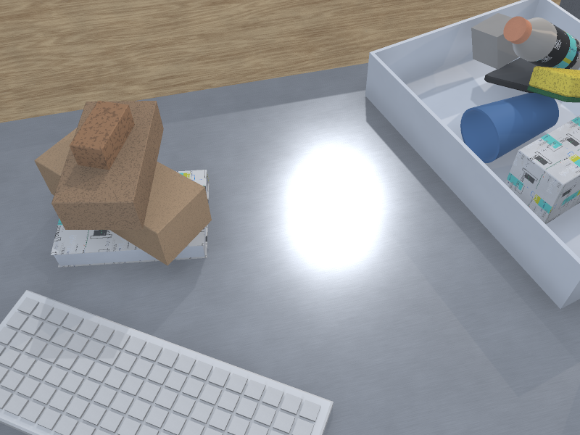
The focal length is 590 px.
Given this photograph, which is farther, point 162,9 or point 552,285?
point 162,9

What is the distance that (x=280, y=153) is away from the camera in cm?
79.3

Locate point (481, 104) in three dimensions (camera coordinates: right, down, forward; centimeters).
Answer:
(27.1, -16.1, 83.9)

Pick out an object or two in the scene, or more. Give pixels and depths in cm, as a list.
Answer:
- cube (492,42): 79.4 cm
- sponge (556,83): 70.5 cm
- box (102,135): 59.1 cm
- bottle (543,43): 72.0 cm

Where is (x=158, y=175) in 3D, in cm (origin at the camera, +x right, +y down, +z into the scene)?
(-14.6, -4.6, 65.6)

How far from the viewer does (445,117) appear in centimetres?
82.3

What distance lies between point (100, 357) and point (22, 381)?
0.078 metres

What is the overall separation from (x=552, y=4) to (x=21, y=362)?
0.843m

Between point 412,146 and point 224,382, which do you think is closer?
point 224,382

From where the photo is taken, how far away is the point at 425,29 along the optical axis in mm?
1127

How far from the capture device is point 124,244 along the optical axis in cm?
67.3

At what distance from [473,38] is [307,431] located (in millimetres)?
579

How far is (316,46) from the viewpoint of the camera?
3.607ft

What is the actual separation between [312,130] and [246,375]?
0.371 metres

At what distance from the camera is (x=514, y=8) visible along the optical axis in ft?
2.854

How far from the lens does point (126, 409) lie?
56.2cm

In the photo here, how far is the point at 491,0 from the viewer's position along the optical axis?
1110mm
